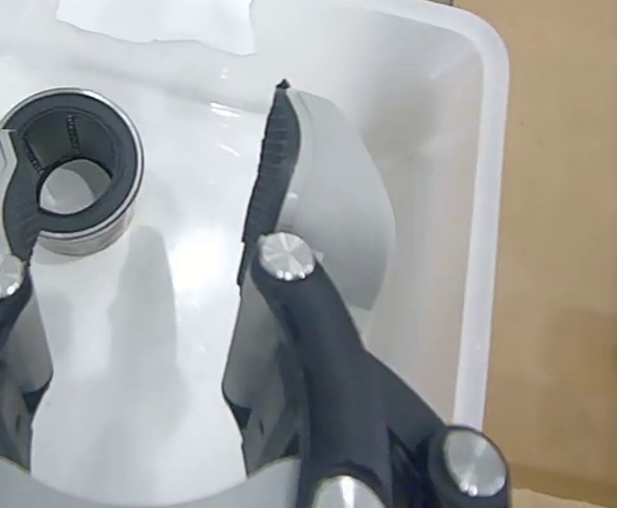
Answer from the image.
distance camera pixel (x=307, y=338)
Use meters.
Roughly 0.084 meters
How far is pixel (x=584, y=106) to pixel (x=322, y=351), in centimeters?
Roughly 28.7 centimeters
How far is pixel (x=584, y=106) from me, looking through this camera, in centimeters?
Roughly 31.6 centimeters
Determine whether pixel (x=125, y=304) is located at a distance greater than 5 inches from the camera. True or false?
True
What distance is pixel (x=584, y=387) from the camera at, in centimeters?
Roughly 29.9 centimeters
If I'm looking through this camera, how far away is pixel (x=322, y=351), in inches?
Roughly 3.2 inches
